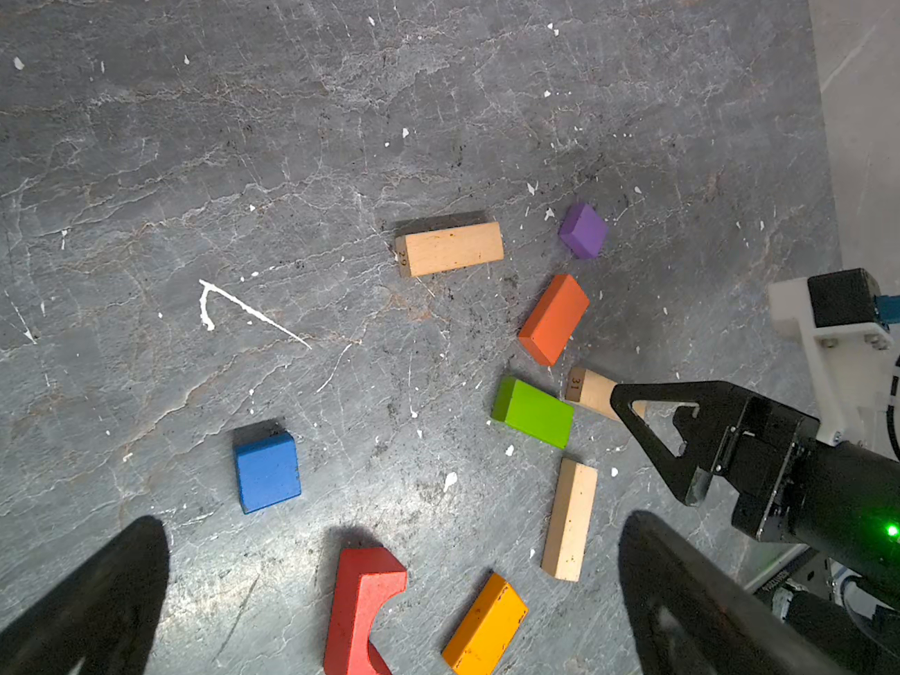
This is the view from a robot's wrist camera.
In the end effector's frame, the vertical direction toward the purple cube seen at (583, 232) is down.
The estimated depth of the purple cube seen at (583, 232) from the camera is 359 mm.
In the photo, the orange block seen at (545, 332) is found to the right of the gripper.
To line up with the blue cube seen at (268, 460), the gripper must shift left.
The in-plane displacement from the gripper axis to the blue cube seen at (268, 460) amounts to 64 mm to the left and 100 mm down.
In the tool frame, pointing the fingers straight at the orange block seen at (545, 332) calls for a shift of 111 mm to the right and 96 mm down.
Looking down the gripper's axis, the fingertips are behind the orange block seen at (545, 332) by 221 mm.
